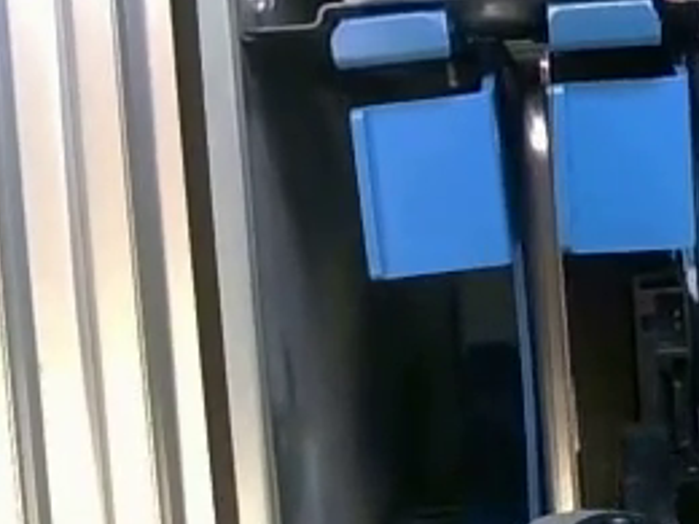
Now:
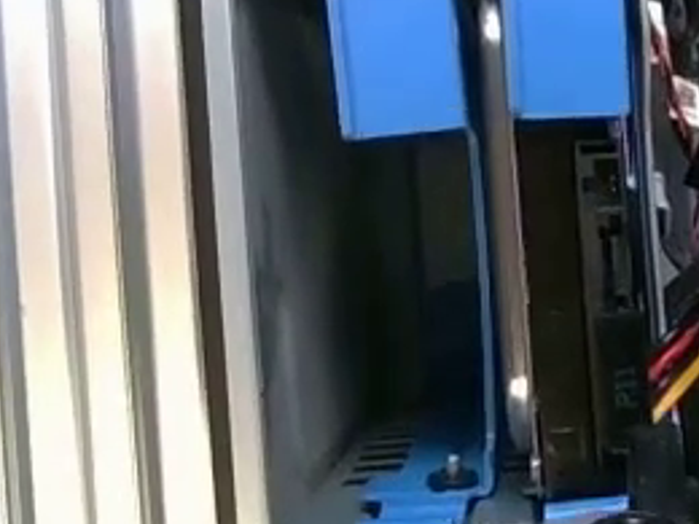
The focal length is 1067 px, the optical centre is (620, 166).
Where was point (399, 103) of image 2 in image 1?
[434, 240]
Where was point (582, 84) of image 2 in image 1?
[641, 217]
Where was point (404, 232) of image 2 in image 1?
[438, 292]
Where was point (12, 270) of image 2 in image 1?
[28, 325]
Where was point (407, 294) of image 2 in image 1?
[442, 358]
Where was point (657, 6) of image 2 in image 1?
out of view
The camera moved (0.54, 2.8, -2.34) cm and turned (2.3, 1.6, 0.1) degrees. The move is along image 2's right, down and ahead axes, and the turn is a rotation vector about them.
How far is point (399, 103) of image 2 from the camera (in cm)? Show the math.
Match in image 1: (434, 240)
Lens distortion: small
With the camera's turn undone = (434, 240) rotated by (-2.3, -1.6, -0.1) degrees = (403, 284)
Parallax in y = 284 - 103 = 181 px
Pixels from centre = 284 - 166 = 118 px
Depth = (focal length * move down - pixels from centre * move ahead) / parallax = (1067 * 2.8 - 118 * (-2.34)) / 181 = (2987.6 - (-276.12)) / 181 = 3263.72 / 181 = 18.0 cm
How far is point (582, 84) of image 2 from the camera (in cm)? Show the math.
Match in image 1: (641, 217)
Lens distortion: small
With the camera's turn undone = (641, 217) rotated by (-2.3, -1.6, -0.1) degrees = (611, 260)
Parallax in y = 260 - 84 = 176 px
Pixels from centre = 260 - 166 = 94 px
Depth = (focal length * move down - pixels from centre * move ahead) / parallax = (1067 * 2.8 - 94 * (-2.34)) / 176 = (2987.6 - (-219.96)) / 176 = 3207.56 / 176 = 18.2 cm
